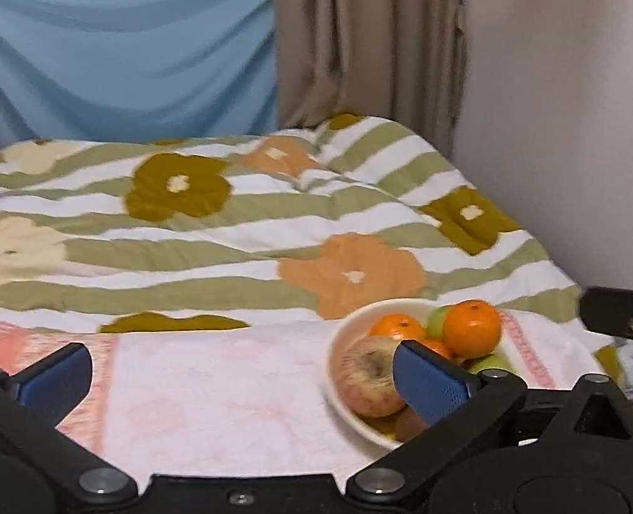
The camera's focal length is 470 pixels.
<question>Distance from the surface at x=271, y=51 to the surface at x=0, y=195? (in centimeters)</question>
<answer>98.8</answer>
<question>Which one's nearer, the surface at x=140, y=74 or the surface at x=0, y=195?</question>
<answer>surface at x=0, y=195</answer>
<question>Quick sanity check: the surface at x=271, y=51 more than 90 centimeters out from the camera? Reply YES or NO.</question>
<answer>YES</answer>
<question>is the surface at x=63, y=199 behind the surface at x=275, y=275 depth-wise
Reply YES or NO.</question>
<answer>YES</answer>
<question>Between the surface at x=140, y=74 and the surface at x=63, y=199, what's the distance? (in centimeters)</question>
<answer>62.0</answer>
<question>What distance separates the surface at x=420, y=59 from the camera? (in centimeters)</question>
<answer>146.1</answer>
